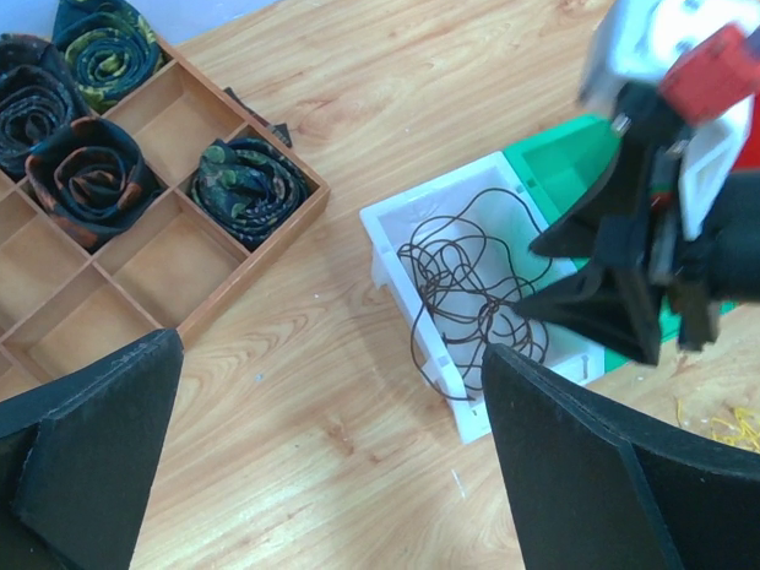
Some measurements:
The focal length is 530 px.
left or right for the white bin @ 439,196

right

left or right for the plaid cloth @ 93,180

left

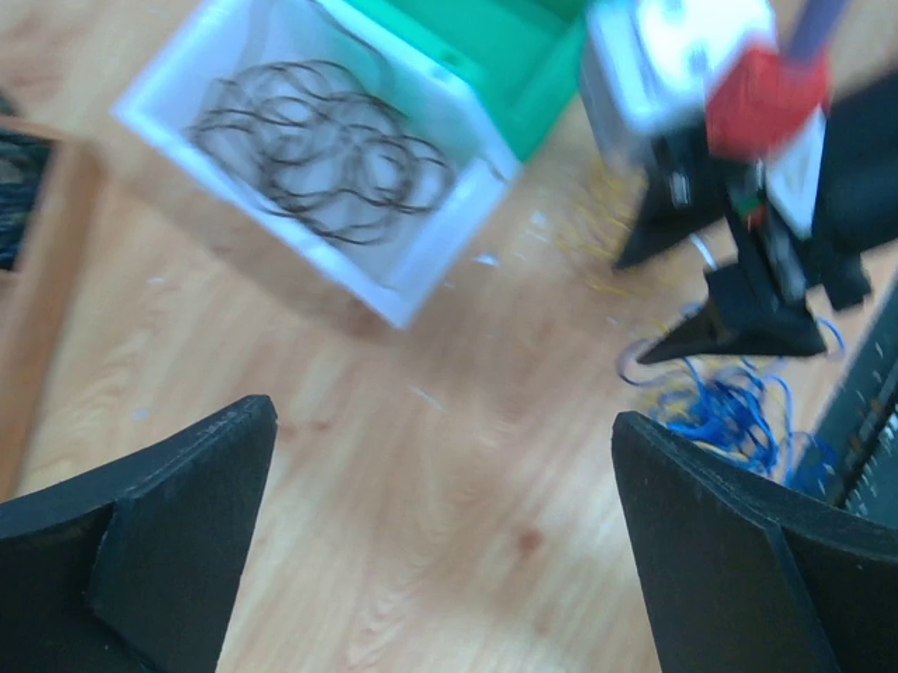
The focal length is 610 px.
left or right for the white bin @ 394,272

left

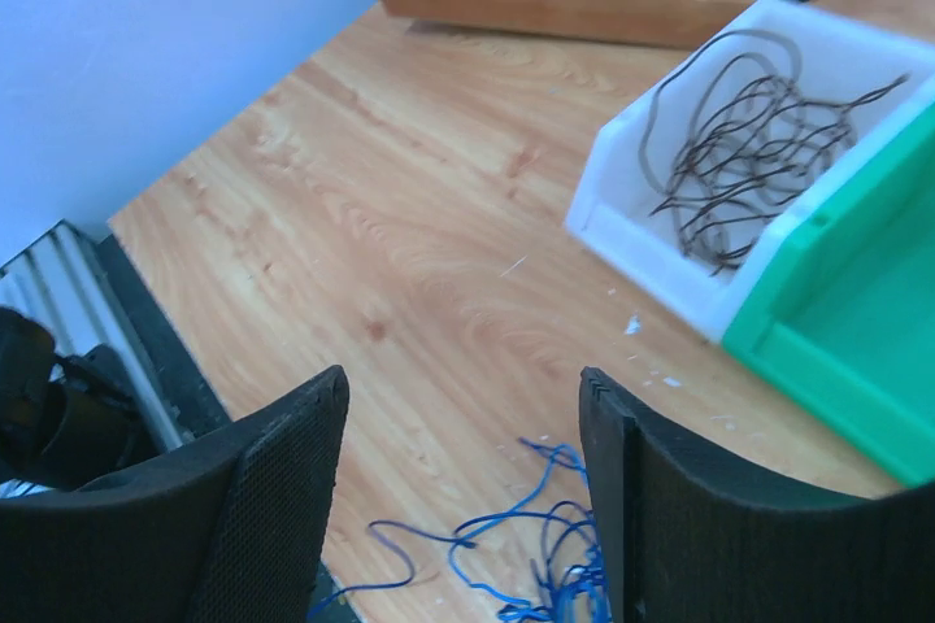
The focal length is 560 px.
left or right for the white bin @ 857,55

right

